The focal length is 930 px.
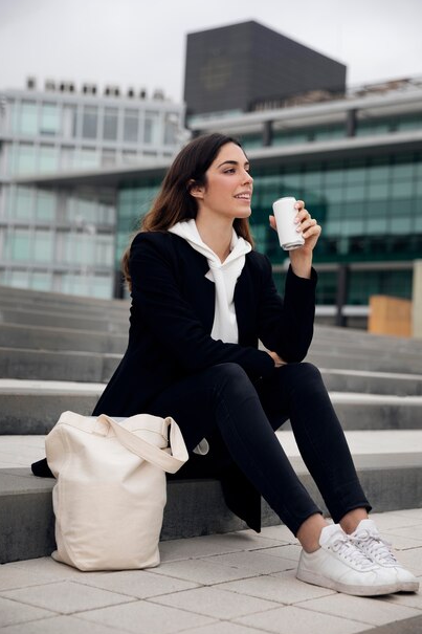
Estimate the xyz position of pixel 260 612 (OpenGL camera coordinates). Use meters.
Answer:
(0.15, -0.88, -2.78)

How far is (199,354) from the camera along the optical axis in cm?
352

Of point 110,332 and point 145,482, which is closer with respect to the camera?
point 145,482

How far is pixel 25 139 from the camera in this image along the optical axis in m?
71.5

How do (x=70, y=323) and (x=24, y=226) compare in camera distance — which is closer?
(x=70, y=323)

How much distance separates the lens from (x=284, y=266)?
52.2m

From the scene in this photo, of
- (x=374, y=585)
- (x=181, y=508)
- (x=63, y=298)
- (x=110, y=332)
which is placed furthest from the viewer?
(x=63, y=298)

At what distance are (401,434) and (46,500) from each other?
489cm

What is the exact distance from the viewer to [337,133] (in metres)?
55.0

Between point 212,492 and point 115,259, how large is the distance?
189 ft

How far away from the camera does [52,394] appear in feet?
17.6

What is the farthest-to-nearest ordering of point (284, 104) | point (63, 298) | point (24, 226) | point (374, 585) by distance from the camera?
point (24, 226)
point (284, 104)
point (63, 298)
point (374, 585)

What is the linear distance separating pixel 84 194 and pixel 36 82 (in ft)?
53.8

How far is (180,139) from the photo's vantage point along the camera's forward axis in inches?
2890

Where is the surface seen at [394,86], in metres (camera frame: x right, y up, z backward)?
(10.15, 12.76, -51.53)

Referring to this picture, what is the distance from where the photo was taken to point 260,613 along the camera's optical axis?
109 inches

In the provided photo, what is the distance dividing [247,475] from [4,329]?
5.42 meters

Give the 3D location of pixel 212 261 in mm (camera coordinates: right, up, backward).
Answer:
(4, 229, -3842)

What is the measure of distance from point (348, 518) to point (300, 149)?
49.2 meters

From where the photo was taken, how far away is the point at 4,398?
5.10 metres

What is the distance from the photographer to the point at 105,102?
240ft

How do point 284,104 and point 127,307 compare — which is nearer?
point 127,307

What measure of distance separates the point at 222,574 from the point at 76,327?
7733mm
